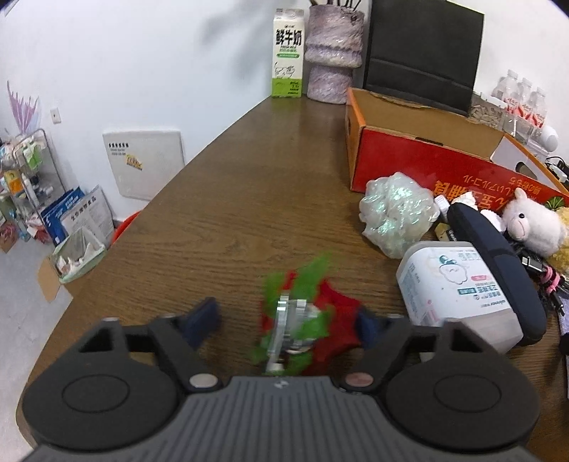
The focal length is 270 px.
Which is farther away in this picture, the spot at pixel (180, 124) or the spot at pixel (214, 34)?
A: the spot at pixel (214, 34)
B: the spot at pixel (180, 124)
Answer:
B: the spot at pixel (180, 124)
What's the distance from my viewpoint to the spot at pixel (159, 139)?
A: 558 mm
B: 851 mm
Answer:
B: 851 mm
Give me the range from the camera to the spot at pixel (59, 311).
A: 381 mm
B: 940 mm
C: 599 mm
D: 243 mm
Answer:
C: 599 mm
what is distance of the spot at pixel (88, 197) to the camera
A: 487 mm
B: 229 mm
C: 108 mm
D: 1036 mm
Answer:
D: 1036 mm
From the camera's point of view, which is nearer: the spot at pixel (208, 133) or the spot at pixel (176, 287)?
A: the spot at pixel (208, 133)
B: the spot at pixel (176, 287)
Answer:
B: the spot at pixel (176, 287)
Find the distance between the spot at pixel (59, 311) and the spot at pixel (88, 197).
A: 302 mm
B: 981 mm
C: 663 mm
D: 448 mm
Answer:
C: 663 mm
